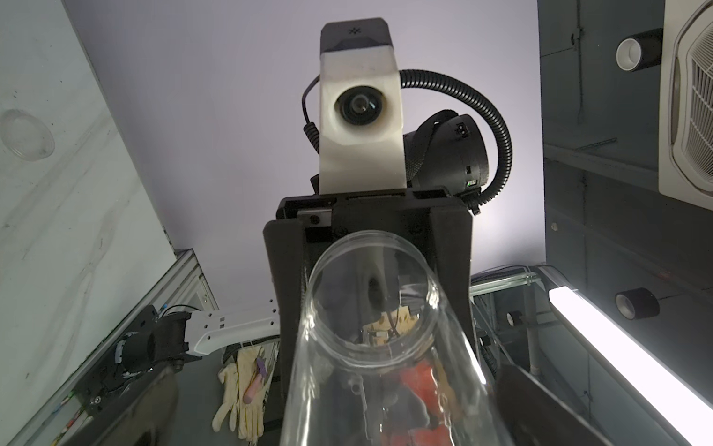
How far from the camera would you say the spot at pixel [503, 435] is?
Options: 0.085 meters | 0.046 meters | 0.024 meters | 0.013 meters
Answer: 0.085 meters
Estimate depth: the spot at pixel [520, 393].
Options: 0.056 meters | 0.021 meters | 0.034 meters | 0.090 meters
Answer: 0.090 meters
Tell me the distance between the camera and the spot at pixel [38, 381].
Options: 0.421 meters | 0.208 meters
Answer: 0.421 meters
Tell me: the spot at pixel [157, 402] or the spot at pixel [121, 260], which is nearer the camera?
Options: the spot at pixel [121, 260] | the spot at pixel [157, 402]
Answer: the spot at pixel [157, 402]
